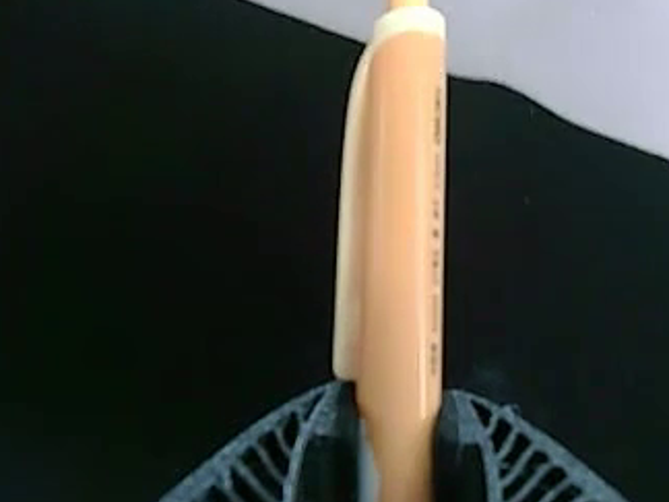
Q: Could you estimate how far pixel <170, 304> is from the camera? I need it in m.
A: 0.445 meters
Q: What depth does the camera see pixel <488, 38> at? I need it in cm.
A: 43.2 centimeters
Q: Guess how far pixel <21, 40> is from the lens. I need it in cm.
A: 53.1 centimeters
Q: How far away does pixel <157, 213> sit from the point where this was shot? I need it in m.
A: 0.470 meters
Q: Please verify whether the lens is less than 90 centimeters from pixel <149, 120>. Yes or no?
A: yes
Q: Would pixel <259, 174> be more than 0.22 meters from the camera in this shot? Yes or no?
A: yes
